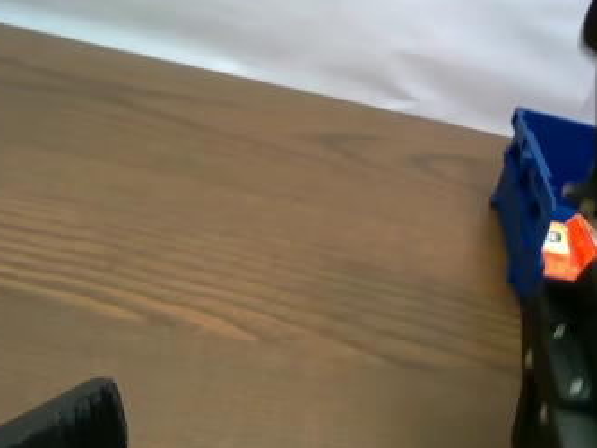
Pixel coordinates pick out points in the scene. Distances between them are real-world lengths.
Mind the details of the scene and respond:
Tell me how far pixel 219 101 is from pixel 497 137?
28.7 cm

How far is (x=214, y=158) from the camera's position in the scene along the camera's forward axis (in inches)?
18.91

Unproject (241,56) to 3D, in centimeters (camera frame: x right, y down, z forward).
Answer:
(-5.6, -17.2, 60.5)

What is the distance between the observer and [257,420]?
288mm

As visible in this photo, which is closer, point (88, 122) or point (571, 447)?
point (571, 447)

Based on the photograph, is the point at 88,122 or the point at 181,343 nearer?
the point at 181,343

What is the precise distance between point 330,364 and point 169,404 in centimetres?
8.4

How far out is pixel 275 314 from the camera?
0.347 m

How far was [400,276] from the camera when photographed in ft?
1.274

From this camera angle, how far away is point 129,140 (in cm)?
48.6

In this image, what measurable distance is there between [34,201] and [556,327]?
1.104 ft

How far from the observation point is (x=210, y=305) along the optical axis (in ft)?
1.139

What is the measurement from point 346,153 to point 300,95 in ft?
0.380

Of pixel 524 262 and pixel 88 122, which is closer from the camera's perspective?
pixel 524 262

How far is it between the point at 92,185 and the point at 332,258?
174mm

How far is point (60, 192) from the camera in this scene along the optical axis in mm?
417

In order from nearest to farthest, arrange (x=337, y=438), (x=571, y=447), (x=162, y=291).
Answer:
(x=571, y=447), (x=337, y=438), (x=162, y=291)

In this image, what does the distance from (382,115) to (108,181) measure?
28.4 cm

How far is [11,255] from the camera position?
362mm

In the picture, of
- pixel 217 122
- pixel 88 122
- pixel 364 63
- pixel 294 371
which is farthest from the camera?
pixel 364 63

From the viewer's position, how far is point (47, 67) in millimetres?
571

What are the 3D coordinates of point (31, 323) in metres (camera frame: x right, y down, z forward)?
(-0.134, 0.050, 0.323)

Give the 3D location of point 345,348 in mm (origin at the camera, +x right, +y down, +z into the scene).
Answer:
(28, 70, 331)
